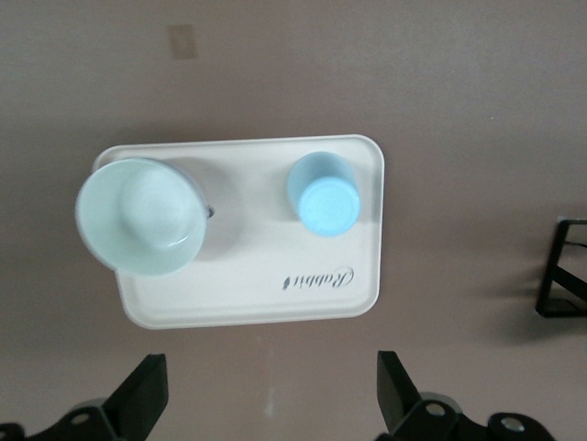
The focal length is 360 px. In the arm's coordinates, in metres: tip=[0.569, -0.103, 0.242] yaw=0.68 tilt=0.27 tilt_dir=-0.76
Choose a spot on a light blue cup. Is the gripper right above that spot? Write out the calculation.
Light blue cup: pixel (323, 193)
Where the gripper would land: (278, 201)
Offset right in the image ~ 0.040 m
Offset up in the image ~ 0.032 m
Image right, in the arm's axes = (cos(yaw), sin(yaw)) = (cos(0.68), sin(0.68)) = (0.778, 0.629)
Image up, in the arm's axes = (-sin(yaw), cos(yaw)) = (-0.629, 0.778)
Move = offset right * image right + offset up * image up = 0.040 * (0.778, 0.629) + 0.032 * (-0.629, 0.778) = (0.011, 0.050) m
Goal = tip + move = (0.569, -0.103) + (0.011, 0.050) = (0.580, -0.053) m
Length of the move = sqrt(0.011**2 + 0.050**2) = 0.051 m
Lined up (within 0.02 m)? 0.051 >= 0.02, so no
